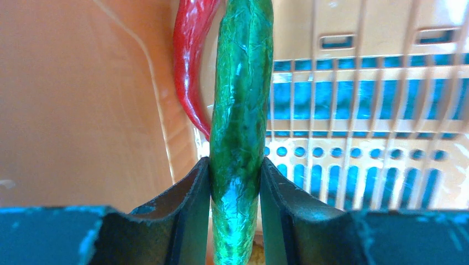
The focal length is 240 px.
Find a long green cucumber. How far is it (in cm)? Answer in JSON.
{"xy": [245, 52], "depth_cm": 10.6}
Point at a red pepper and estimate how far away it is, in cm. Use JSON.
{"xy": [191, 37], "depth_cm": 16.6}
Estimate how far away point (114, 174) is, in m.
0.138
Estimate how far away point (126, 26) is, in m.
0.138
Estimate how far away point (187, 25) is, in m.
0.161
